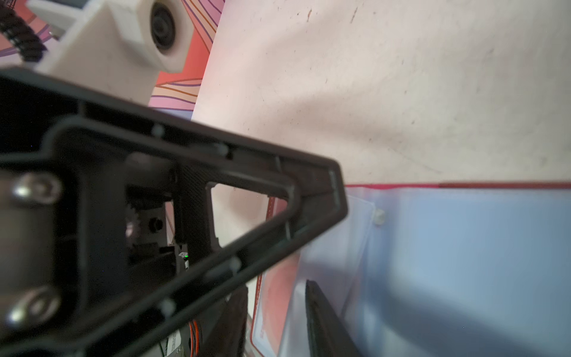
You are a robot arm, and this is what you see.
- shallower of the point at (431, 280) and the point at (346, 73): the point at (431, 280)
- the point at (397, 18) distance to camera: 109 millimetres
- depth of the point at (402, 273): 76 millimetres
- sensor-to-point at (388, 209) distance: 84 millimetres
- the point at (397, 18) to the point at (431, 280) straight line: 122 millimetres
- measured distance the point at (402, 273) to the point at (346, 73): 109 millimetres
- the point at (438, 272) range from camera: 69 millimetres
